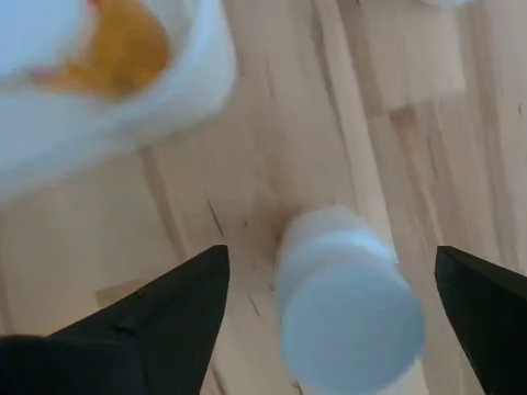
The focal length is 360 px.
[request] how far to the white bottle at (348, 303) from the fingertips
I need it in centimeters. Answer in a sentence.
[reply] From the fingertips, the distance to the white bottle at (348, 303) comes to 2.9 centimeters.
